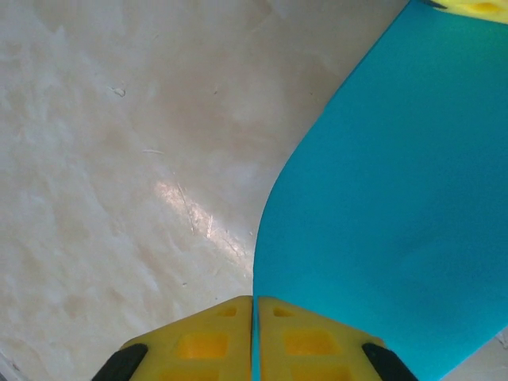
- Is the teal paper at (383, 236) at a distance of less than 3 centimeters from the tips of the gripper fingers?
- no
